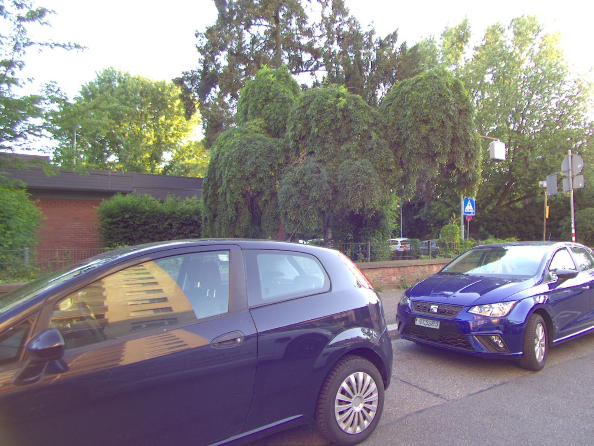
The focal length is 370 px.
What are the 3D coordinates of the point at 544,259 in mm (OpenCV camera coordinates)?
(3260, 460, 4748)

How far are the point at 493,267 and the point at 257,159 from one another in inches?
243

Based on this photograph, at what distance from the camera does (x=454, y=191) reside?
10.3 m

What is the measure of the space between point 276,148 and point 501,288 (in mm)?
7048

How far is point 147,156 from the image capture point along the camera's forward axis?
42937 mm

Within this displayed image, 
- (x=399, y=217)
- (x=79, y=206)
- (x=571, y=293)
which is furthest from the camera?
(x=399, y=217)

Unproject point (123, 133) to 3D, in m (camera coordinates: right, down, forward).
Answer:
(-19.09, -9.39, 40.72)

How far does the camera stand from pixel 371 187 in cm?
872

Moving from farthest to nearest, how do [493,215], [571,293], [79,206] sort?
1. [493,215]
2. [79,206]
3. [571,293]

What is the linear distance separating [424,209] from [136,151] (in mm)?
31816

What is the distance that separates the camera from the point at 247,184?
9912 millimetres

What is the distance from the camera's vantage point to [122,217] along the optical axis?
13.3 m

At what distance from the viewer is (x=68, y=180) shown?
14.2 m

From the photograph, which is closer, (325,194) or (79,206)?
(325,194)

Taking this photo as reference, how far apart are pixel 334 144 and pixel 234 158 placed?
8.91 feet

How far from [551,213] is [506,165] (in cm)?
527

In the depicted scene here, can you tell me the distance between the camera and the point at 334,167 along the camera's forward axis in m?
9.38

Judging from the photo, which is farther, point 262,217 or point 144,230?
point 144,230

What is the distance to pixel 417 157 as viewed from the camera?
362 inches

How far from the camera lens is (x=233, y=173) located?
981 cm

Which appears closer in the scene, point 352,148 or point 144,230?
point 352,148

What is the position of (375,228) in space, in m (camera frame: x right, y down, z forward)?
(2.45, 0.17, 11.34)

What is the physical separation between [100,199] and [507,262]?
41.4 feet
